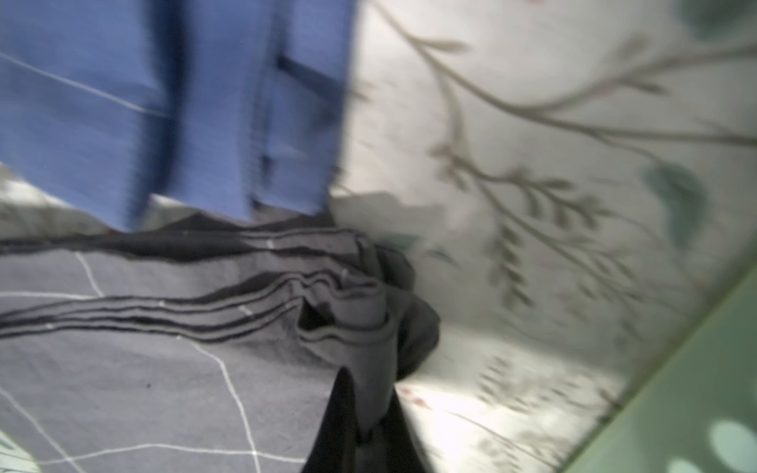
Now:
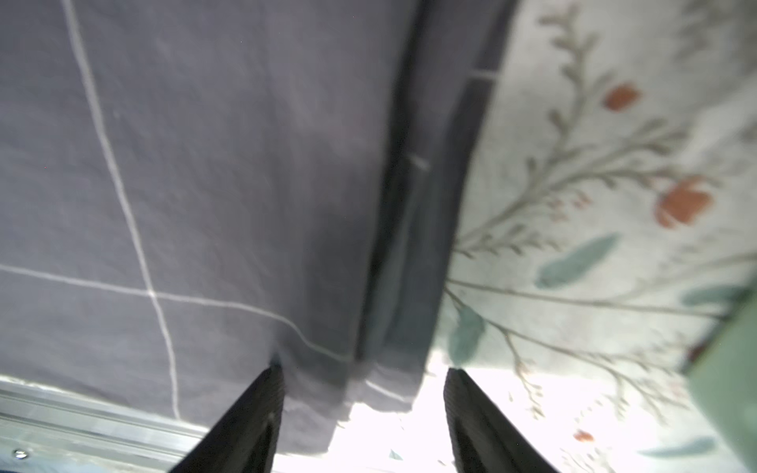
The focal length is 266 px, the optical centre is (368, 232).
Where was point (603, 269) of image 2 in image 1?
out of view
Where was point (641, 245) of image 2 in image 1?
out of view
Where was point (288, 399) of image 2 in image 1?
out of view
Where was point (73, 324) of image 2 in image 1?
out of view
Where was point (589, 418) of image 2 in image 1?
out of view
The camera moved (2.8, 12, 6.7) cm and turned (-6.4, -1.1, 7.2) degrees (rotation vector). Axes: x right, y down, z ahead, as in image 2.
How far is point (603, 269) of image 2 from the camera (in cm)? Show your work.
In image 1: out of view, so can't triangulate
Depth ~ 7.8 cm
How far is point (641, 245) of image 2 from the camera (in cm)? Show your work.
In image 1: out of view, so can't triangulate
Depth ~ 7.3 cm
